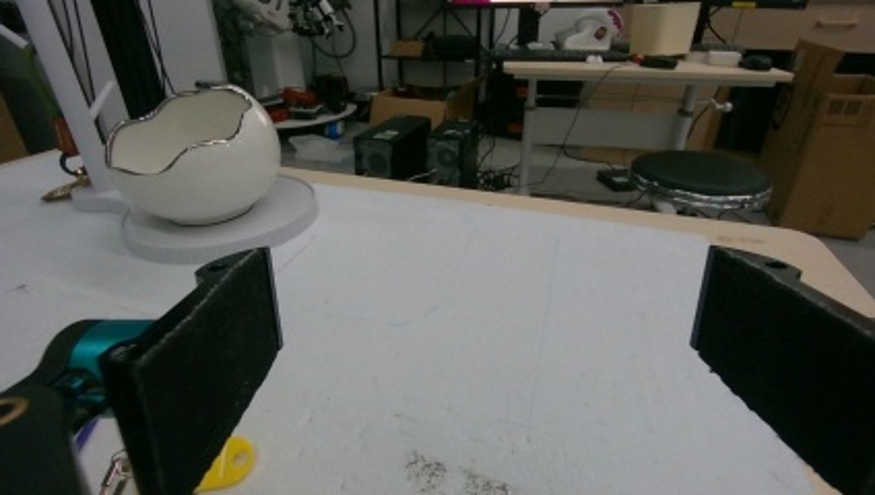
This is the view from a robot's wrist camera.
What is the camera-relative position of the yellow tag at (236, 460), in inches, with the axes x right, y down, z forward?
(-3.6, 3.8, 7.9)

